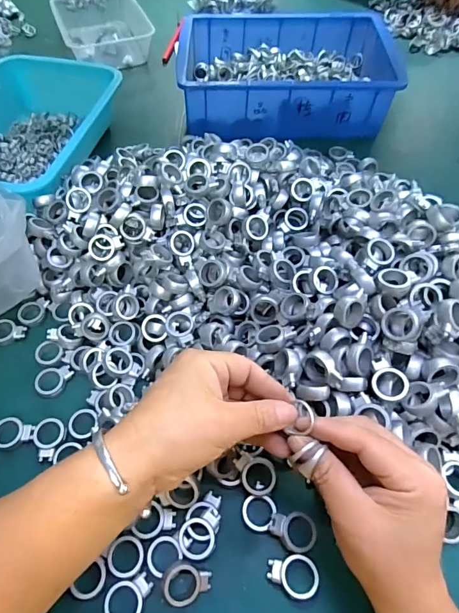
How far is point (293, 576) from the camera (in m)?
0.282
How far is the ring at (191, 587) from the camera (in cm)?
28.0
